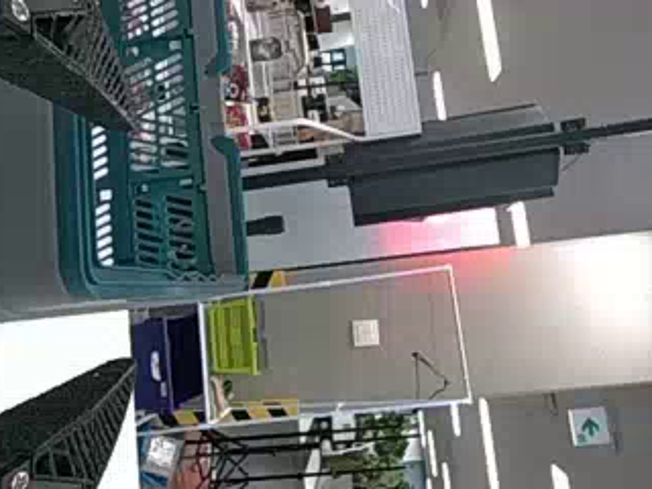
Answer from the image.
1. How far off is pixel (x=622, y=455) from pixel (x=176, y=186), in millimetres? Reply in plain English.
The distance separating pixel (x=176, y=186) and pixel (x=622, y=455) is roughly 3216 millimetres.
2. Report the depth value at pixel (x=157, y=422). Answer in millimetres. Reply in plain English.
The estimated depth of pixel (x=157, y=422) from the camera is 2162 millimetres.
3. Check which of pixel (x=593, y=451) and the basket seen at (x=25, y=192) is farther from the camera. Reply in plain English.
Of pixel (x=593, y=451) and the basket seen at (x=25, y=192), the one with the larger depth is pixel (x=593, y=451).
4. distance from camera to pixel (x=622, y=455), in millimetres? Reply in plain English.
Pixel (x=622, y=455) appears at a camera distance of 2690 millimetres.
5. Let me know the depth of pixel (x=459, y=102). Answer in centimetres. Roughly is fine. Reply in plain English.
The range from the camera to pixel (x=459, y=102) is 543 centimetres.
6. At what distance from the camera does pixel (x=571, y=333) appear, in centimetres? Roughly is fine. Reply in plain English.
Pixel (x=571, y=333) appears at a camera distance of 210 centimetres.
